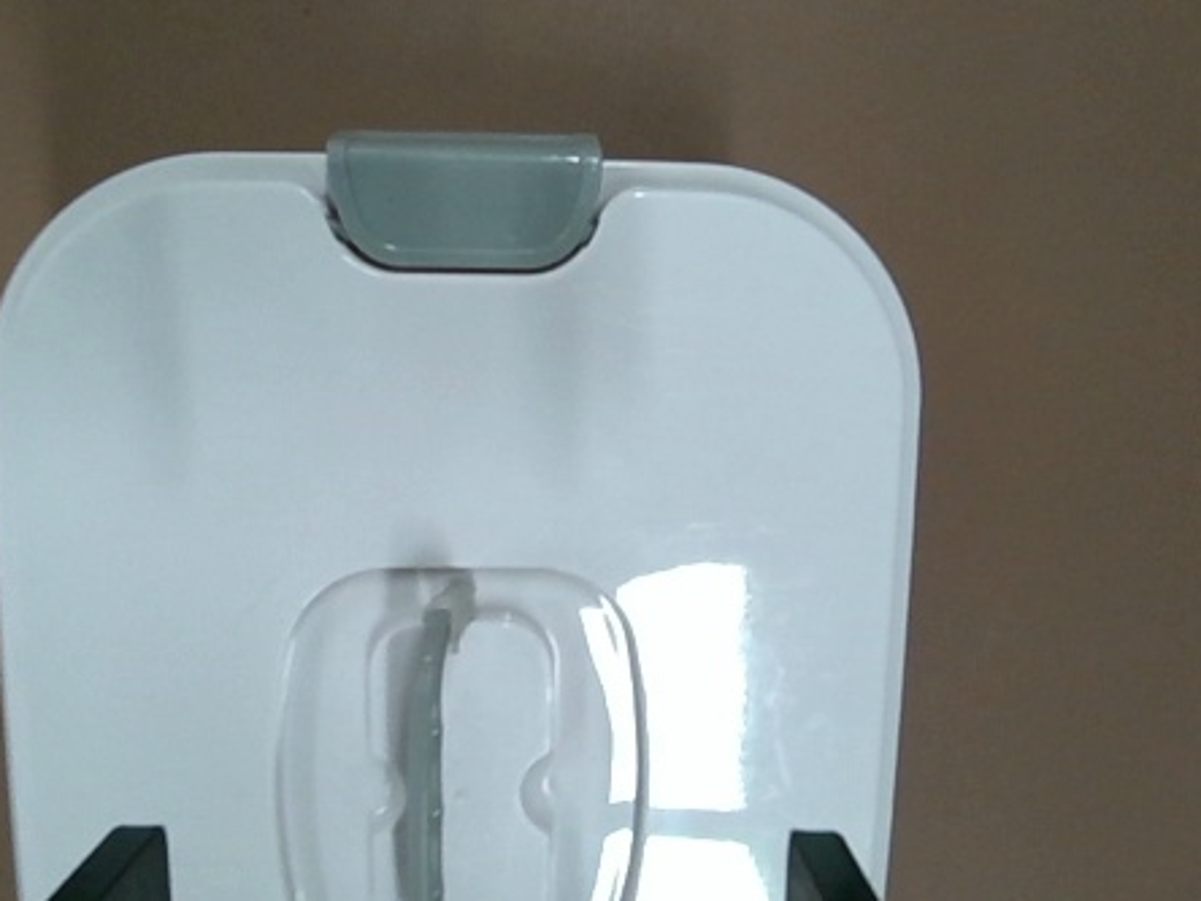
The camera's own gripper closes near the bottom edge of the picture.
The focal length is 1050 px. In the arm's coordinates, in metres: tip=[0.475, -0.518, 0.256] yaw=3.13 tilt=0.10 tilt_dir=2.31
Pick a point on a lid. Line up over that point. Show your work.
Lid: at (461, 588)
Going straight down, the gripper lands at: (476, 667)
Offset right in the image ≈ -0.002 m
Offset up in the image ≈ 0.021 m
Image right, in the arm's axes = (cos(yaw), sin(yaw)) = (cos(3.13), sin(3.13)) = (-1.000, 0.012)
Image up, in the arm's axes = (-sin(yaw), cos(yaw)) = (-0.012, -1.000)
Move = offset right × image right + offset up × image up = -0.002 × (-1.000, 0.012) + 0.021 × (-0.012, -1.000) = (0.002, -0.021) m
Target = tip + move = (0.475, -0.518) + (0.002, -0.021) = (0.477, -0.539) m
Distance to move = √(0.002² + (-0.021)²) = 0.021 m
Lined up before the move (within 0.02 m)? 0.021 ≥ 0.02, so no
